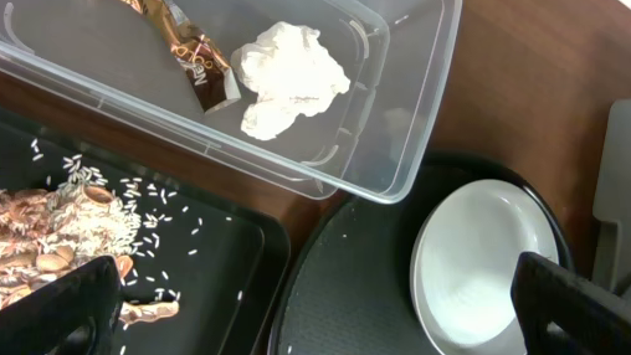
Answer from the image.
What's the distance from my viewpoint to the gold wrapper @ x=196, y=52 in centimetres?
Roughly 30.2 cm.
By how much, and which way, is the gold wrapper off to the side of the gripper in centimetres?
Estimate: 9.2 cm left.
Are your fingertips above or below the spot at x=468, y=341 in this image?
The fingertips appear above the spot at x=468, y=341 in the image.
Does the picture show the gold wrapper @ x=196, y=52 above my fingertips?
Yes.
